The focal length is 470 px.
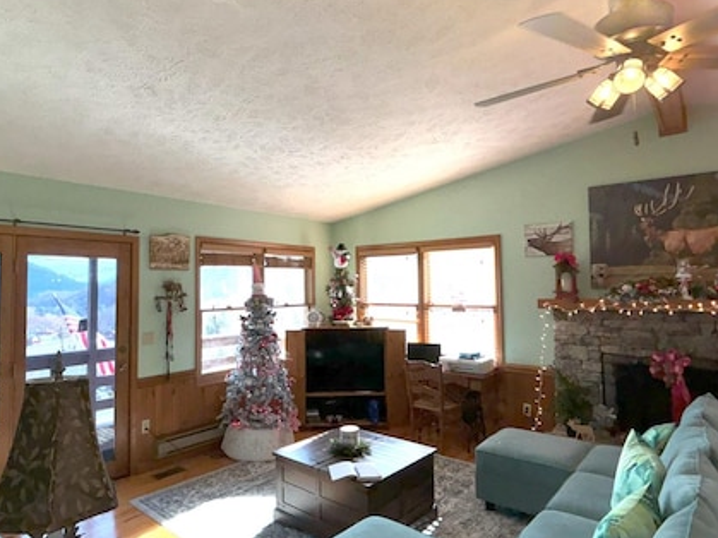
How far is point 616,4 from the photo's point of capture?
217cm

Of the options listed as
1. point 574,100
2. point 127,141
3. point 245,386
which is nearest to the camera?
point 127,141

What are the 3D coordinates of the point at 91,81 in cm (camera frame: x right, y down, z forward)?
(-147, -103, 244)

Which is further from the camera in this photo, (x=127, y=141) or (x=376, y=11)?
(x=127, y=141)

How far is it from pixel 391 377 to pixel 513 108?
307cm

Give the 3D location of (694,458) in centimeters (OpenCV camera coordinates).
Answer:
(128, 73, 199)

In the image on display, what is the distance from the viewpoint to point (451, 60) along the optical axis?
9.56 feet

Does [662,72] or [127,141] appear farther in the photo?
[127,141]

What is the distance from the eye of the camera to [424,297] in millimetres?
5626

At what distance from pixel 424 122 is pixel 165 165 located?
209 centimetres

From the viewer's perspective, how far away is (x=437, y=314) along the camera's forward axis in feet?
18.3

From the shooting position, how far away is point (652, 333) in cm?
436

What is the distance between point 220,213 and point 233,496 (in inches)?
107

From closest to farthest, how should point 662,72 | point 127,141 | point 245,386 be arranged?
point 662,72
point 127,141
point 245,386

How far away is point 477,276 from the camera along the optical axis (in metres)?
5.31

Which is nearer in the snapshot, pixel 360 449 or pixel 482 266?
pixel 360 449

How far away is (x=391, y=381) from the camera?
5413 mm

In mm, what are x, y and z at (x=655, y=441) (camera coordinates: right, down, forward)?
(1549, 914, 2711)

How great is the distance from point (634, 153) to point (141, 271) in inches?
180

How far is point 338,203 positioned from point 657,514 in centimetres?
426

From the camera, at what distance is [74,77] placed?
2.38 metres

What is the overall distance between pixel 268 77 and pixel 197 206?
2.25 meters

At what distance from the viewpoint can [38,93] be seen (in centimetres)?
244
